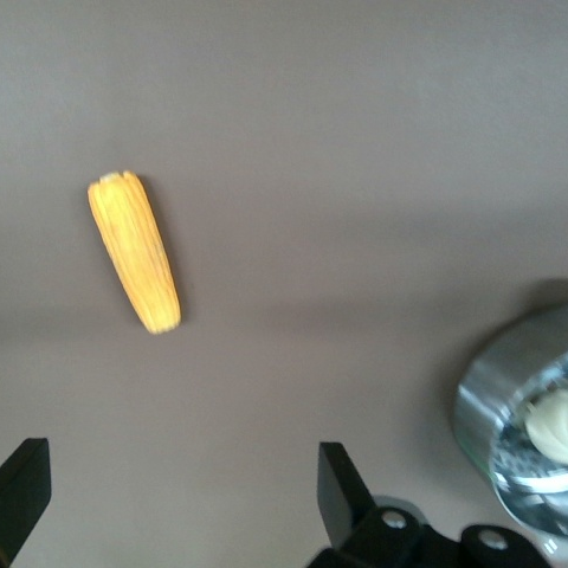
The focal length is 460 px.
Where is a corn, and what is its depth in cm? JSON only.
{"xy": [118, 204], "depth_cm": 40.3}
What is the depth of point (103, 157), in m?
0.433
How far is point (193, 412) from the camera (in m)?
0.517
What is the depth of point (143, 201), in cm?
41.4
